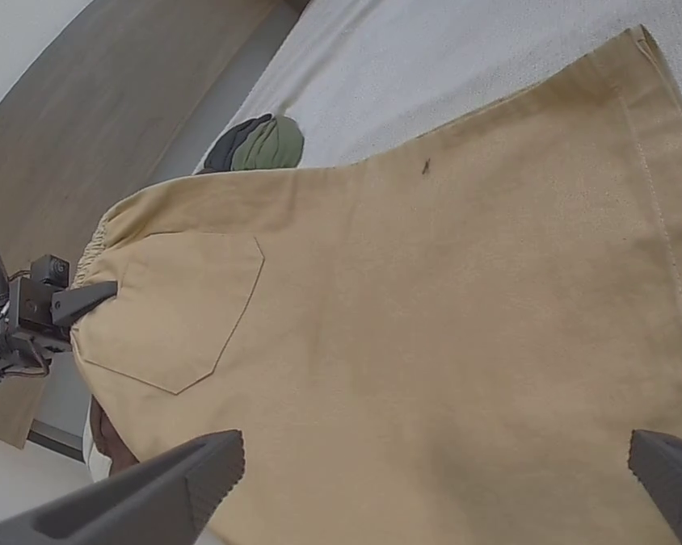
depth of pixel 100,310 (m) ... 0.32
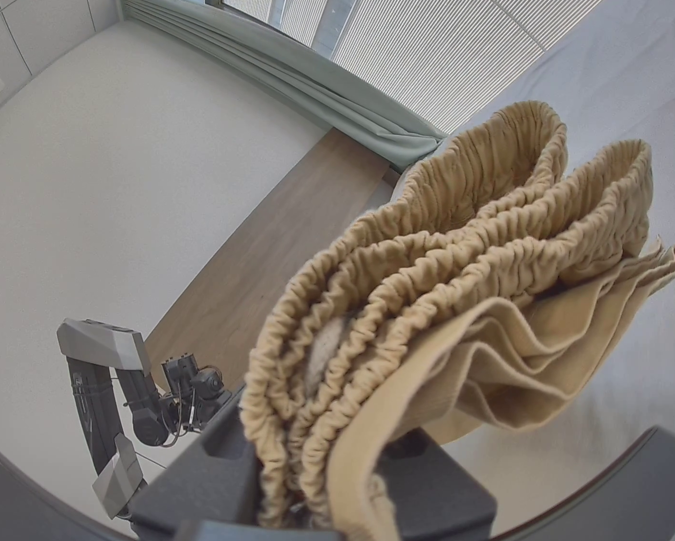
depth of pixel 364,188 (m) ... 1.23
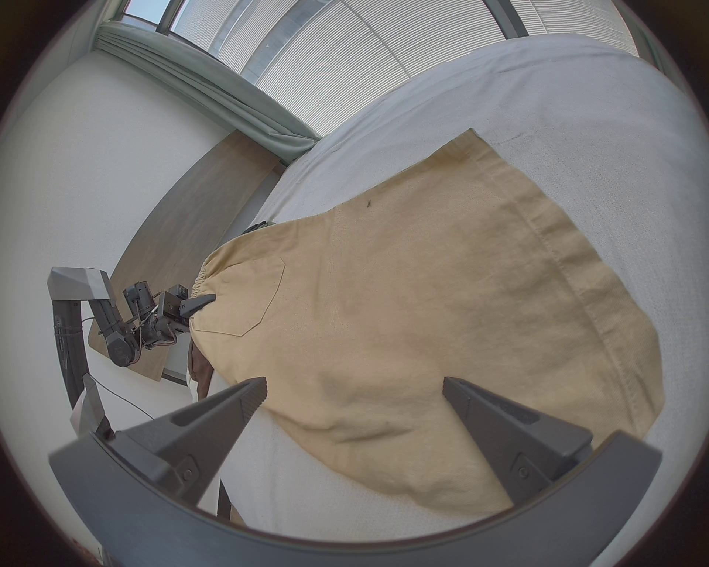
depth of pixel 506,194 (m) ... 0.11
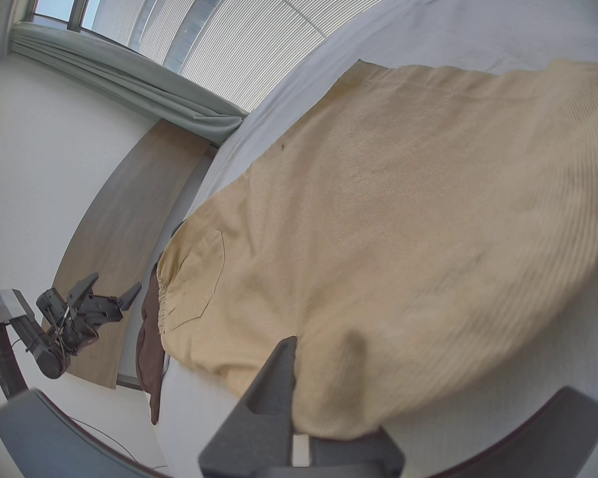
depth of pixel 176,153 (m) ... 1.01
